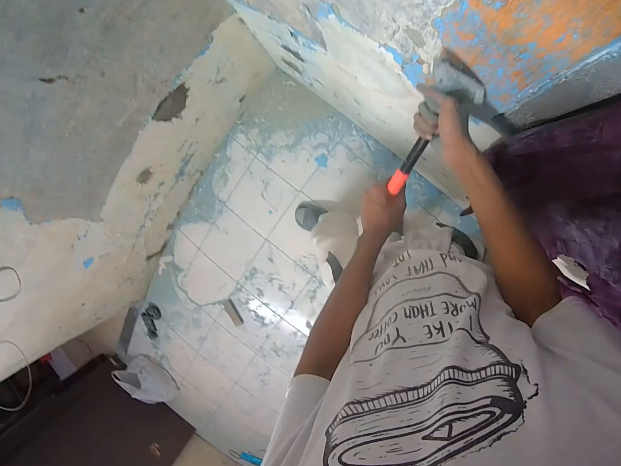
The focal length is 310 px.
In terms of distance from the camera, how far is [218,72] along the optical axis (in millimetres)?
1106

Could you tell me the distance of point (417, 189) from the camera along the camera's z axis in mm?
1420

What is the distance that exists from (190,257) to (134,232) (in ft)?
1.39

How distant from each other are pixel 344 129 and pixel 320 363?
1.26 meters

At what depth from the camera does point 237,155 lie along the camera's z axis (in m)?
1.57

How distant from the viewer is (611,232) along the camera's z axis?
1.228 ft

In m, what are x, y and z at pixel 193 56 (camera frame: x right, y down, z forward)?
(-0.454, -0.611, 0.927)

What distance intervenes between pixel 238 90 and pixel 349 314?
125.1 centimetres

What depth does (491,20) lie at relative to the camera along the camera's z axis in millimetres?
225

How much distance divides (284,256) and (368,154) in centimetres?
66.0

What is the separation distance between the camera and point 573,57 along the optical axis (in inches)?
6.90

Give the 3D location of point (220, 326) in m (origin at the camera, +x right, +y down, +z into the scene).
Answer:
(-0.546, 0.532, 1.715)

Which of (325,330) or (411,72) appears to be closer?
(325,330)

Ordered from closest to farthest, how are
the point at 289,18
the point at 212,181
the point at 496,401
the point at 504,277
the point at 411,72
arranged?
the point at 496,401 → the point at 504,277 → the point at 411,72 → the point at 289,18 → the point at 212,181

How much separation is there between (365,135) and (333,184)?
0.928ft

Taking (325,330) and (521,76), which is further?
(325,330)

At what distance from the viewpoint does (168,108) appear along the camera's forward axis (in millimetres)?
1021

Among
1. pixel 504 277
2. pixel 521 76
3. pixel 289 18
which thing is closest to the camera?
pixel 521 76

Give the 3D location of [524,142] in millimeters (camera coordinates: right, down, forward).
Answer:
(273, -121, 320)

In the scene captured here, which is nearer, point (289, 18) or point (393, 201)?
point (393, 201)

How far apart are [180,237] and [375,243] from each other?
1.45m

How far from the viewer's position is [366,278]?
497 mm

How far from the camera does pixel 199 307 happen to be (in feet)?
5.61
